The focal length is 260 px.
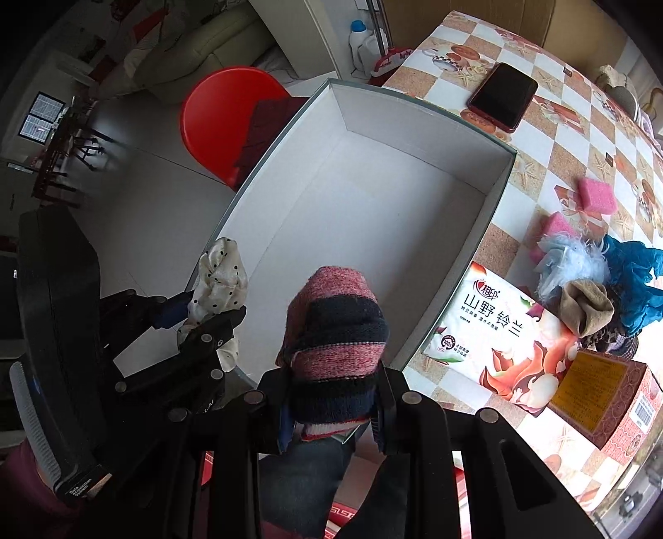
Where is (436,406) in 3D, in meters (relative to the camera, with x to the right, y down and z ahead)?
(0.032, 0.039, 0.070)

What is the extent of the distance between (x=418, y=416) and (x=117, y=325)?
16.9 centimetres

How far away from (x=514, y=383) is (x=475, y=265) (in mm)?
115

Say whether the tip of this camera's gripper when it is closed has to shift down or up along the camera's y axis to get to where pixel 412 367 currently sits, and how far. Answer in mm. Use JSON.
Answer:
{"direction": "down", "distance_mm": 55}

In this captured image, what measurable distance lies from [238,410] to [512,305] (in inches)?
8.54

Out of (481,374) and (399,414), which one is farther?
(481,374)

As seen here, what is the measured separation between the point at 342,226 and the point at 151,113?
7.684 ft

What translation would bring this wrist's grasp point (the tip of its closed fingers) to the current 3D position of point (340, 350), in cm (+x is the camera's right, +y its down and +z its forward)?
(0.1, -1.3, -4.3)

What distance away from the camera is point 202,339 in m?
0.134

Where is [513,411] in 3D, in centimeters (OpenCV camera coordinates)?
(21.3, 15.3, 22.0)

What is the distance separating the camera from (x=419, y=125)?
0.214 meters

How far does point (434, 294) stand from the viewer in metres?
0.258

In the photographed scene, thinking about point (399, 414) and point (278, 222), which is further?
point (278, 222)

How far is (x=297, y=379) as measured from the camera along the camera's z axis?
90 mm

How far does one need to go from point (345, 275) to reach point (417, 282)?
0.582ft

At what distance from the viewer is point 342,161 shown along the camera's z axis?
297 mm

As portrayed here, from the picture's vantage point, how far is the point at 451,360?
195 mm

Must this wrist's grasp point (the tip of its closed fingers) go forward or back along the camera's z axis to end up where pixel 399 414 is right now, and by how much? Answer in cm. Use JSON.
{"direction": "back", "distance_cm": 5.6}

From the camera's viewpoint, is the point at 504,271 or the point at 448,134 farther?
the point at 504,271

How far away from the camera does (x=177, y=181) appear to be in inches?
45.25

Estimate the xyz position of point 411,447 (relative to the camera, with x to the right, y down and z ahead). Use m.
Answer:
(0.023, 0.048, 0.062)

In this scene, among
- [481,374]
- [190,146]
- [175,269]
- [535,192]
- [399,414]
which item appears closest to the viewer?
[399,414]

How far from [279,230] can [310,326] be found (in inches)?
9.36

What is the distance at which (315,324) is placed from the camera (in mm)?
95

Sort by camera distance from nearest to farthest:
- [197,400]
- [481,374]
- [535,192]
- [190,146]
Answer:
1. [197,400]
2. [481,374]
3. [535,192]
4. [190,146]

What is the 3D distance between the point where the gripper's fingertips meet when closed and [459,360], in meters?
0.127

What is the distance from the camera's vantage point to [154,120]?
1342mm
